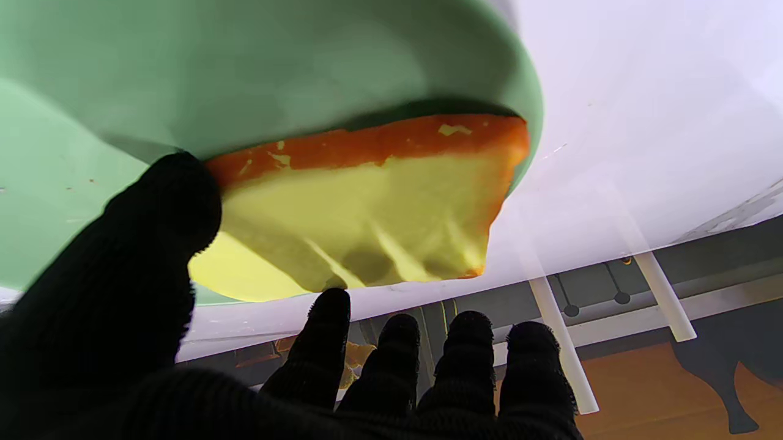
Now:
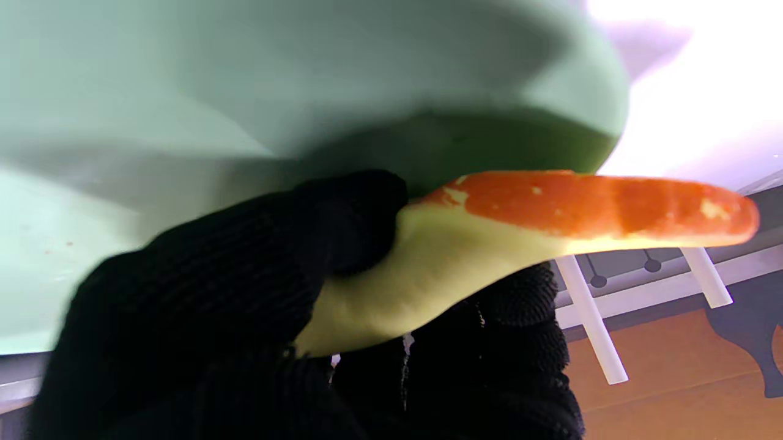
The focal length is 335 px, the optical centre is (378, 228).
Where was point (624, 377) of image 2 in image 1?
[595, 408]
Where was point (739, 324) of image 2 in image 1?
[703, 359]
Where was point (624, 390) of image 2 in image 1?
[596, 420]
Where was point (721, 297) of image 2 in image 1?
[685, 331]
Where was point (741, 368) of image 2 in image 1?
[706, 403]
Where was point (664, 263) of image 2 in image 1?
[633, 296]
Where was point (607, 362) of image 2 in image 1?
[579, 392]
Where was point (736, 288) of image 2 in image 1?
[700, 324]
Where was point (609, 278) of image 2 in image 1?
[581, 308]
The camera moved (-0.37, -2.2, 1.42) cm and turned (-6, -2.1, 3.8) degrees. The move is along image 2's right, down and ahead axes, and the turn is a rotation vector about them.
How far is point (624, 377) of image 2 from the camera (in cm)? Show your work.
In image 1: (595, 408)
Lens distortion: small
Corrected for the turn = (595, 408) rotated by (6, 2.1, -3.8) degrees = (612, 354)
Disparity in y = 354 - 377 = -23 px
Pixels from centre = 354 - 228 = 126 px
Depth = (focal length * move down - pixels from centre * move ahead) / disparity = (335 * (-2.2) - 126 * 1.42) / (-23) = (-737 - 178.92) / (-23) = -915.92 / (-23) = 39.8 cm
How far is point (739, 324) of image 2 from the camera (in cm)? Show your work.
In image 1: (703, 359)
Lens distortion: too large to triangulate
Depth ~ 38.4 cm
